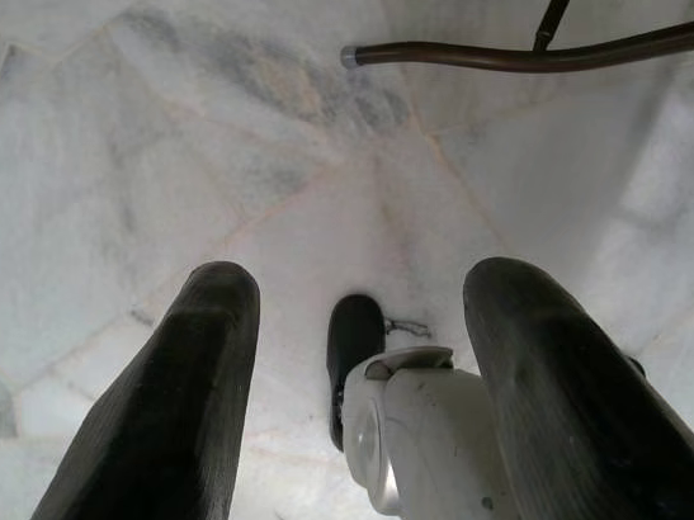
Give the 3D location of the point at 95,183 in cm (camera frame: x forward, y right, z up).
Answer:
(64.3, -31.9, 9.7)

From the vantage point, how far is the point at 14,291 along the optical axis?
643 mm

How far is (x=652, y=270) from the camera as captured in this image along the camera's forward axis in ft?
2.22

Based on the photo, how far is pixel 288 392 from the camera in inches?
25.44

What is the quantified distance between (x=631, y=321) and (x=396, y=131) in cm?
39.0

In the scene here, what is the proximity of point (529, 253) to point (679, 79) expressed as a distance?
29.3cm

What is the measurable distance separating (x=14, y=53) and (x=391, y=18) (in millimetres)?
479

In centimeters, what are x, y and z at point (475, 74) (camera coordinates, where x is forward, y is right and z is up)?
(65.1, 16.0, 23.2)

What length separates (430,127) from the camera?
651 millimetres

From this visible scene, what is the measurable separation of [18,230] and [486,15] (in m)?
0.65

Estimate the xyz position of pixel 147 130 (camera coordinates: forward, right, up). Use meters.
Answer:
(0.643, -0.252, 0.164)

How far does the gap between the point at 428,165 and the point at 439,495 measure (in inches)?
19.95

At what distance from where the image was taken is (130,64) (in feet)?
2.11

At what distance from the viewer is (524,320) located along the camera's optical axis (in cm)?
8.0

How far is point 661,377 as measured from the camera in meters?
0.67

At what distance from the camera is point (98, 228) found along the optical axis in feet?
2.11

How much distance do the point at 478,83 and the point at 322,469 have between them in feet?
1.72

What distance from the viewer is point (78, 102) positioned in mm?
642
